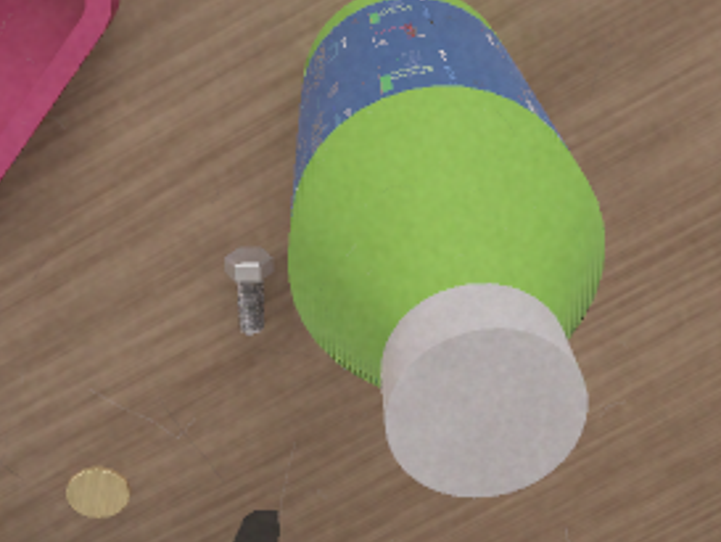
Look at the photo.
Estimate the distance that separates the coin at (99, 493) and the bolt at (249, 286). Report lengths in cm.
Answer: About 9.7 cm.
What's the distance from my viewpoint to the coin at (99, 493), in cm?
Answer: About 34.3 cm.
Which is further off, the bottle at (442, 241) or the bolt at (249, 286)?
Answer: The bolt.
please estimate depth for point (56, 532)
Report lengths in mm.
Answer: About 353 mm.
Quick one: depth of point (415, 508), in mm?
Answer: About 355 mm.
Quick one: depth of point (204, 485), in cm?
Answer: About 34.6 cm.
